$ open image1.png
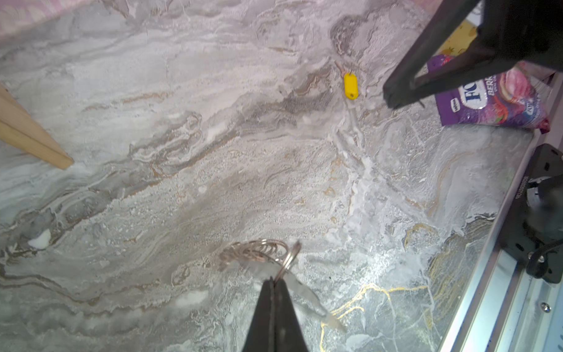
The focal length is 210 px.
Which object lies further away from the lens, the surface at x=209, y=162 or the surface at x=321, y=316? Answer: surface at x=209, y=162
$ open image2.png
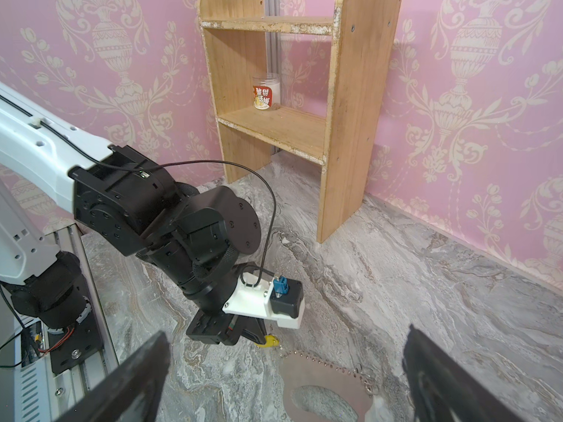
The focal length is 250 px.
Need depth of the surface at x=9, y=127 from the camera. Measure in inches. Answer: 8.7
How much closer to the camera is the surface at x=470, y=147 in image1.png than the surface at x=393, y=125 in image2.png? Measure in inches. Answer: 12.8
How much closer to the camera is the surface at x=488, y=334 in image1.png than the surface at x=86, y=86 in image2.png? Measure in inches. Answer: 13.9
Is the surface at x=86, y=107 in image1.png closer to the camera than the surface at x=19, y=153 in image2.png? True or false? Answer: false
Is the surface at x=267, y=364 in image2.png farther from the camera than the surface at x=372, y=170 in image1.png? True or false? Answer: true
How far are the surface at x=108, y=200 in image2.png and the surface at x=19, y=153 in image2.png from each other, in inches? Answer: 3.6
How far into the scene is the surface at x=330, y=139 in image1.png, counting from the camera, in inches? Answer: 12.2
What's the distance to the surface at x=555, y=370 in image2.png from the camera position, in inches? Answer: 15.8
